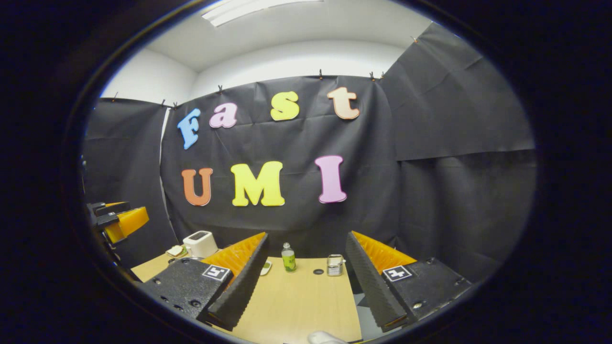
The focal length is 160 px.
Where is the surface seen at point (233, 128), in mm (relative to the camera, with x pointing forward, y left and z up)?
(940, 520, 376)

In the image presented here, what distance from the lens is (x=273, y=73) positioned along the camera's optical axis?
0.980 metres

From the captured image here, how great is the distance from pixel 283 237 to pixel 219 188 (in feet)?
1.820

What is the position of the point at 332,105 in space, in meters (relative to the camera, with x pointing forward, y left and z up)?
(0.923, -0.171, 0.536)

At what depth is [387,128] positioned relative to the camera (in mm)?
870

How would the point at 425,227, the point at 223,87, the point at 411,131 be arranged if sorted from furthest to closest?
1. the point at 223,87
2. the point at 411,131
3. the point at 425,227

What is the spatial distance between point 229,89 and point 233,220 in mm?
1148

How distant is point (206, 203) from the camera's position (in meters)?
0.882

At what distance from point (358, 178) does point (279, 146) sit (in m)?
0.539

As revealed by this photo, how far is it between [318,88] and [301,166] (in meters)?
0.668

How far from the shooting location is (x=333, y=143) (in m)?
0.919

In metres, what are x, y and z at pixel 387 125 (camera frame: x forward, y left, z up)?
(0.870, -0.531, 0.381)

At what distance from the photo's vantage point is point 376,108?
2.903 ft

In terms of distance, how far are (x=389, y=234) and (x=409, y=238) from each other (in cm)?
17.9

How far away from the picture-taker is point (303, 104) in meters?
0.942

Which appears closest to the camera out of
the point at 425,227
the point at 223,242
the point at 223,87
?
the point at 425,227

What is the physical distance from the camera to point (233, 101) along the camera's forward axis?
37.36 inches

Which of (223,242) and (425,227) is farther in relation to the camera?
(223,242)

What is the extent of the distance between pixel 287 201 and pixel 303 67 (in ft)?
3.957

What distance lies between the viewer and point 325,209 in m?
0.899

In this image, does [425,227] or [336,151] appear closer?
[425,227]

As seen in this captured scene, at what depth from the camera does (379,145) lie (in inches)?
34.55
